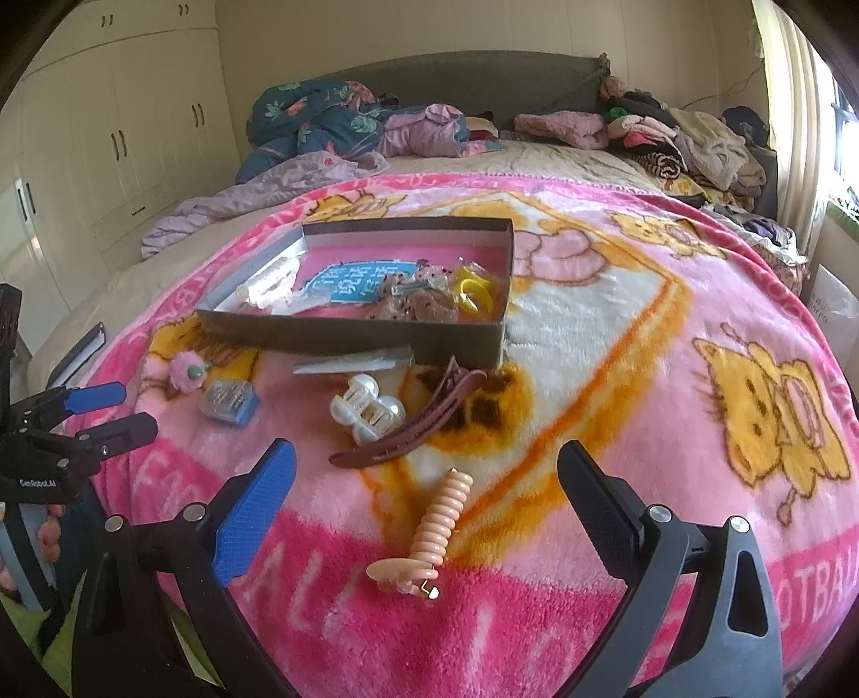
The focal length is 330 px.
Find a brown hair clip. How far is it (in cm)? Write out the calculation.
Position in the image: (408, 435)
Edges: (354, 468), (474, 370)
Size in pixels = √((474 - 354)² + (468 - 370)²) = 155 px
True size ≈ 9.6 cm
Depth = focal length × true size / size in pixels = 330 × 9.6 / 155 = 20.4 cm
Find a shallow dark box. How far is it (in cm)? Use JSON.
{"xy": [349, 331], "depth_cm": 23.5}
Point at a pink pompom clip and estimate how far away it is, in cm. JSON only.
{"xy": [188, 371], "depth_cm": 23.6}
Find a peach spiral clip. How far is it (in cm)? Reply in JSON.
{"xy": [438, 529], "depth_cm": 15.1}
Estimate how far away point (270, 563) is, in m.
0.149
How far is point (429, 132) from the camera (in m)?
1.089
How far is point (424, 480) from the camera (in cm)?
18.5
